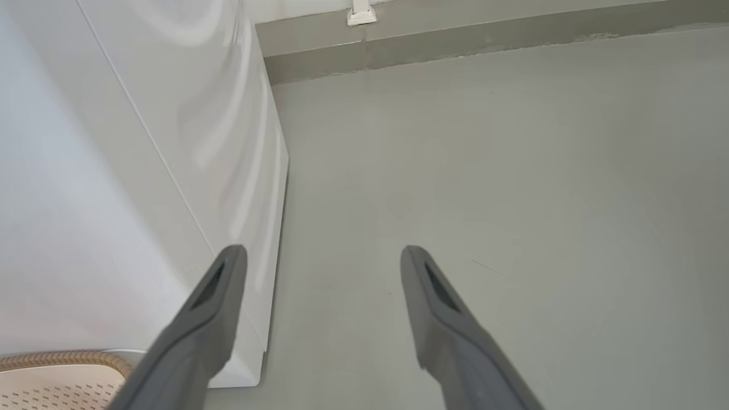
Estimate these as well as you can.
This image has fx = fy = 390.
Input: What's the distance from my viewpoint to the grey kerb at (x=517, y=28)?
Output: 90.9 centimetres
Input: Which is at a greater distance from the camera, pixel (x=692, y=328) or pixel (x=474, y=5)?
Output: pixel (x=474, y=5)
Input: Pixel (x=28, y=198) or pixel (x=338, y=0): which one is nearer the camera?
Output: pixel (x=28, y=198)
